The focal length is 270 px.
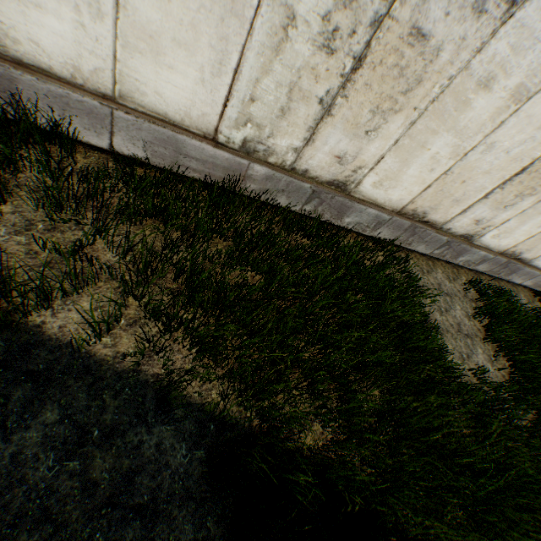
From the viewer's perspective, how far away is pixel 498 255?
686 cm

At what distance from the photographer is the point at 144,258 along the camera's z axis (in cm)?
304

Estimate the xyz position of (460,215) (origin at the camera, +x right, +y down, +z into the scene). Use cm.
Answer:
(387, -111, 552)

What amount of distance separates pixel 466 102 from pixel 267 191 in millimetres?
2974

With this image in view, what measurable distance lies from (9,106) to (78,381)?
3.34m

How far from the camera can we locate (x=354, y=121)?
146 inches

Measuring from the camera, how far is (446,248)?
641 cm

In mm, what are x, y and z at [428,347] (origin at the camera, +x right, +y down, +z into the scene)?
(2509, 1211, 4281)

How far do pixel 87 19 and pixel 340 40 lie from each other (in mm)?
2583

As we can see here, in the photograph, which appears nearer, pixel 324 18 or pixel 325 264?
pixel 324 18

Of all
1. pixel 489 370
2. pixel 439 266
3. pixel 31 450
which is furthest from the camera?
pixel 439 266

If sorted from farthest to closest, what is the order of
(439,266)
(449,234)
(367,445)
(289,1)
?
(439,266) → (449,234) → (367,445) → (289,1)

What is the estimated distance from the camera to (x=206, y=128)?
3.64 metres

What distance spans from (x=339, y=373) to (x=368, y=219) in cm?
316

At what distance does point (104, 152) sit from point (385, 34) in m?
3.88

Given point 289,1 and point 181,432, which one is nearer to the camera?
point 181,432

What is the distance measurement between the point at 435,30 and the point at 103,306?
15.2 feet

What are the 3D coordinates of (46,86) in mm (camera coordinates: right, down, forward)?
(-2539, -2088, 3072)

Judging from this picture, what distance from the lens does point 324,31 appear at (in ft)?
9.45

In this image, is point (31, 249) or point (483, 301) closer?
point (31, 249)

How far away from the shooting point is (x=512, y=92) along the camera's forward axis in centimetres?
355

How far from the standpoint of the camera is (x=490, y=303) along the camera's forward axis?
6746 mm

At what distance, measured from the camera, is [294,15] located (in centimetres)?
276
